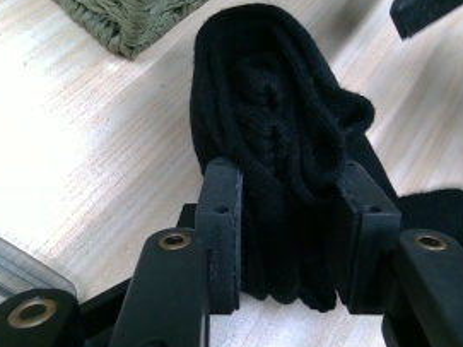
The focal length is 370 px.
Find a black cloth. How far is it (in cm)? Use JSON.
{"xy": [277, 120], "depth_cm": 9.2}
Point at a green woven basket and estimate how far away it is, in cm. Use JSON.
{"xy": [128, 11], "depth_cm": 12.1}
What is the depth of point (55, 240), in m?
0.118
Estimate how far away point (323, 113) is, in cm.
9.1
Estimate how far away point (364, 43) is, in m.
0.201
